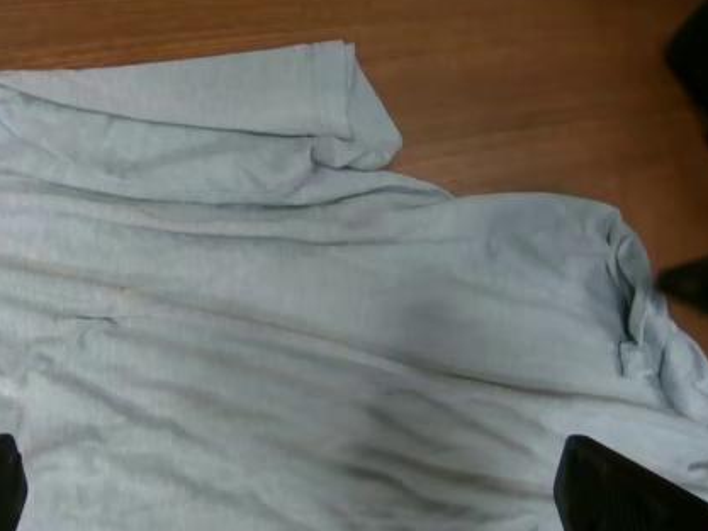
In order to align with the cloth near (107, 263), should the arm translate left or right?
left

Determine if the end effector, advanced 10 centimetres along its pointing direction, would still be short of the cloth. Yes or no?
Yes.

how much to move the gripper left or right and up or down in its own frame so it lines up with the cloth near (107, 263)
Left by 10.2 centimetres and down by 5.9 centimetres.

